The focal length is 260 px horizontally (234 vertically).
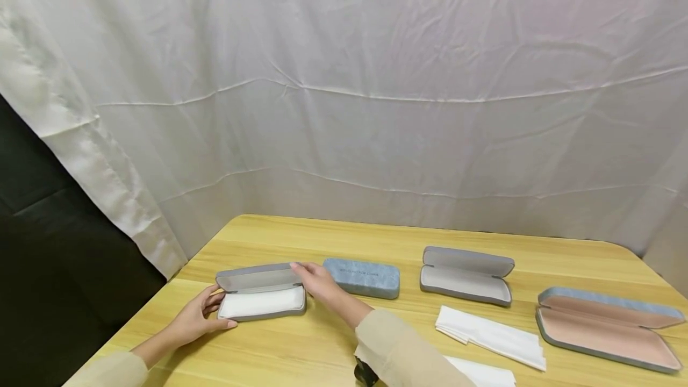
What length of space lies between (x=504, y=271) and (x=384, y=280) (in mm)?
234

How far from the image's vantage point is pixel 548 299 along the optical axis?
429mm

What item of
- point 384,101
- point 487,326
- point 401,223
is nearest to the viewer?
point 487,326

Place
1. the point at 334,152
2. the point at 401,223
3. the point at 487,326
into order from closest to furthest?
the point at 487,326, the point at 334,152, the point at 401,223

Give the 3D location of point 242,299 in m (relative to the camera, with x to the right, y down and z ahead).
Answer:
(-0.194, 0.226, 0.496)

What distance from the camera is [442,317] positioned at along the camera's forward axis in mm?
455

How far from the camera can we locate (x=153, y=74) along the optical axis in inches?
18.35

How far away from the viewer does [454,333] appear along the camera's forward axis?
0.43m

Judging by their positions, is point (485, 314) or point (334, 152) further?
point (334, 152)

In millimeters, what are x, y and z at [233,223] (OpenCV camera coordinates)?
(-307, 93, 721)

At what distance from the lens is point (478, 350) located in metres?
0.41

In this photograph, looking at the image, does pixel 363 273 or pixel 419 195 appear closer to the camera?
pixel 363 273

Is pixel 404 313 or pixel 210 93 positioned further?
pixel 210 93

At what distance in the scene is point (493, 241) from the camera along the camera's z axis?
636 mm

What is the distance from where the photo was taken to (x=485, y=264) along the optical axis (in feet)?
1.65

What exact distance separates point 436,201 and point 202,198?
1.931 ft

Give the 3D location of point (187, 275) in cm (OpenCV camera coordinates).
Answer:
(-35.0, 20.5, 57.7)

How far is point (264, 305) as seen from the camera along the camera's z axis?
0.48 meters

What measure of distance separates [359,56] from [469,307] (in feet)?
1.84

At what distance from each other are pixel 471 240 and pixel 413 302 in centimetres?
26.0

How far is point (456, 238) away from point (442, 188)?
5.88 inches

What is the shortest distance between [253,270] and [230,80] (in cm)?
45.3

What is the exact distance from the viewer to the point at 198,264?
0.61m
